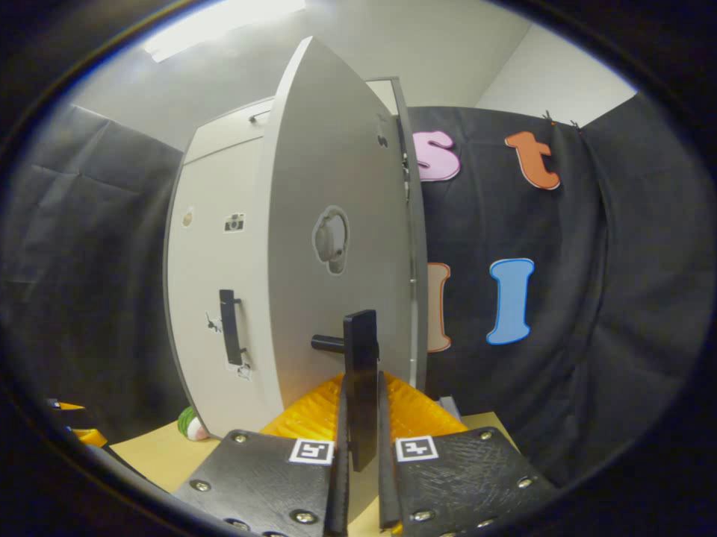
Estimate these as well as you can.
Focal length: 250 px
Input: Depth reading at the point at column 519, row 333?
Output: The picture puts the point at column 519, row 333 at a depth of 58.8 cm.
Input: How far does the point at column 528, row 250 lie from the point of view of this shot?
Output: Looking through the camera, the point at column 528, row 250 is about 57.7 cm away.
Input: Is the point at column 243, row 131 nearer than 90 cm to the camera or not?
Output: yep
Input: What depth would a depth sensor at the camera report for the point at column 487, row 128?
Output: From where the picture was taken, the point at column 487, row 128 is about 61.8 cm away.
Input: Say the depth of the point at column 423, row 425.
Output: The point at column 423, row 425 sits 7.5 cm from the camera.
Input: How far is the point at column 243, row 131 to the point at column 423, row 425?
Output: The distance of the point at column 243, row 131 from the point at column 423, row 425 is about 57.1 cm.
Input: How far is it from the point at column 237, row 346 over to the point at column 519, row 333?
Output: The estimated distance from the point at column 519, row 333 to the point at column 237, row 346 is 73.7 cm.
